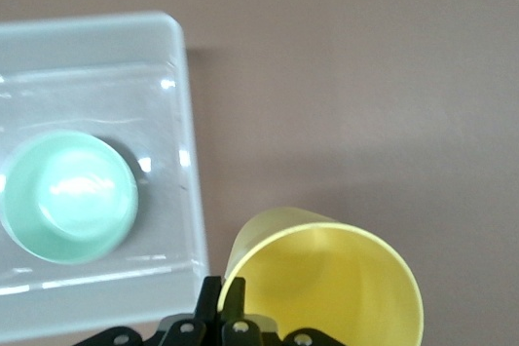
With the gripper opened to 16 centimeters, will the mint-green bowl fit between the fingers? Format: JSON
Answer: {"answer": true}
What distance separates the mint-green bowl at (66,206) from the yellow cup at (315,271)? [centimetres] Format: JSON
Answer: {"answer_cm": 27.5}
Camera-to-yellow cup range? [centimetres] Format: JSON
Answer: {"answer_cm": 22.4}
